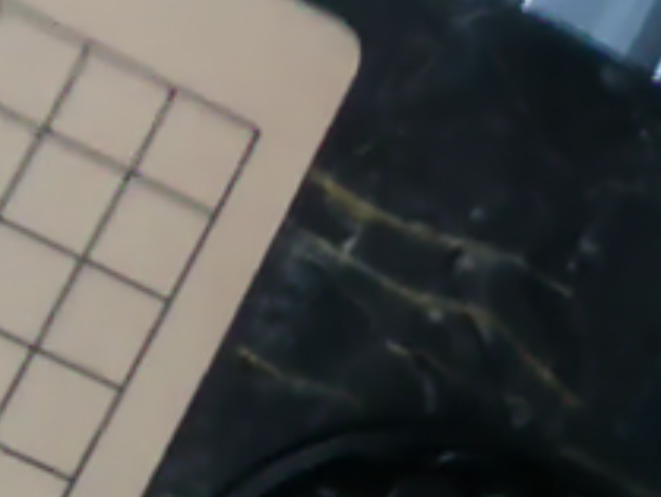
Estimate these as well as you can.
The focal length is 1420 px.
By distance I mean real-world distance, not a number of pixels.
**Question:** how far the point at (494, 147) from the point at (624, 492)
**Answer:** 3.7 inches.

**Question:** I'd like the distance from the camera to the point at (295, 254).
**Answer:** 14.1 inches.

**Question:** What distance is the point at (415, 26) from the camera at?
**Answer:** 14.3 inches.

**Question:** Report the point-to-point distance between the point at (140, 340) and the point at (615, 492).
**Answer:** 4.9 inches.

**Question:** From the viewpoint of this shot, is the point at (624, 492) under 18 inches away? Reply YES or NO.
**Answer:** YES.

